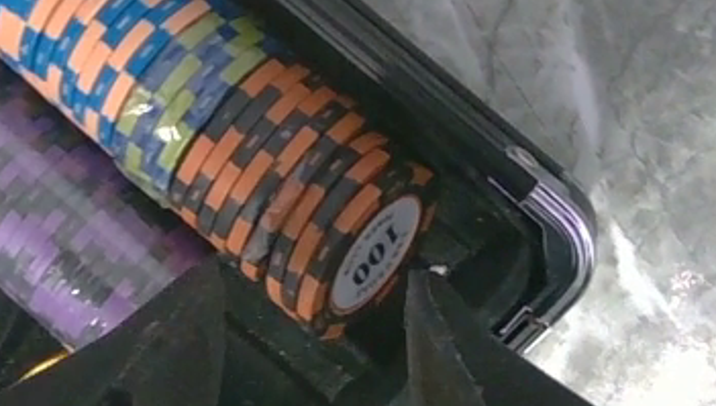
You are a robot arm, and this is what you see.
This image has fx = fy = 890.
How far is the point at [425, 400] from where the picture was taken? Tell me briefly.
Its depth is about 0.112 metres.
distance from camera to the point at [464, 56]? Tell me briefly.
The depth is 0.187 metres.
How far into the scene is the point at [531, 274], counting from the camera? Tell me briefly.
Looks like 0.159 metres.
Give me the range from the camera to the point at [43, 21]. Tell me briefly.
The point at [43, 21] sits about 0.159 metres away.
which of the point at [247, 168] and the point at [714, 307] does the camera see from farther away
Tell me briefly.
The farther one is the point at [714, 307].
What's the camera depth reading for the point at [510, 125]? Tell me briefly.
0.177 metres, roughly.
